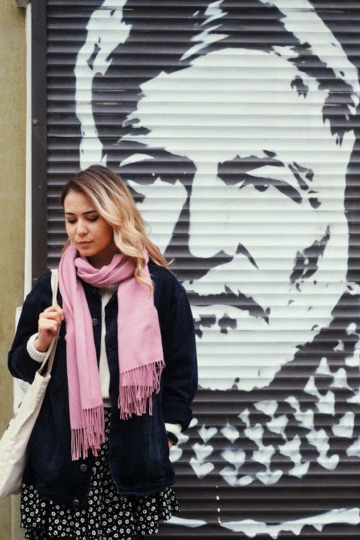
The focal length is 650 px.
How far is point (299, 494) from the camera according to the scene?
12.1 feet

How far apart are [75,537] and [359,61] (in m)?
2.93

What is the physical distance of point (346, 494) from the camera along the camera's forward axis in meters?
3.70

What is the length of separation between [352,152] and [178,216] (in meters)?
1.07

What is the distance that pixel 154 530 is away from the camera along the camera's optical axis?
2.66 meters

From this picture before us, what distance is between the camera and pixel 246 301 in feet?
12.2

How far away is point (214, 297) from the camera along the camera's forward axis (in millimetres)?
3719

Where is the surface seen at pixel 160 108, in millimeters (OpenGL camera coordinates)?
(-109, 921, -3710)

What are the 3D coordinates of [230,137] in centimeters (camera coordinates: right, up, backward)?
(29, 76, -372)

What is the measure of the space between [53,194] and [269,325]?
143cm

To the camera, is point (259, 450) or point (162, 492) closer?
point (162, 492)

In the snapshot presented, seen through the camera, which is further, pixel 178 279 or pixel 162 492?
pixel 178 279

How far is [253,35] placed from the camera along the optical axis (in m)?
3.75

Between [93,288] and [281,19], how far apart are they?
2081 millimetres

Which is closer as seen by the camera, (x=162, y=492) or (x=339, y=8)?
(x=162, y=492)

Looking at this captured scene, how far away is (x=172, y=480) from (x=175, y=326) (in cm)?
63

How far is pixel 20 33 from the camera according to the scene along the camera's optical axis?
367 cm

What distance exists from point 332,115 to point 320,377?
1.50m

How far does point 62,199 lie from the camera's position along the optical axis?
2.78 meters

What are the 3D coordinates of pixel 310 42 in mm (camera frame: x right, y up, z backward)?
(754, 1311, -3754)

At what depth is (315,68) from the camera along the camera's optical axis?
376 centimetres
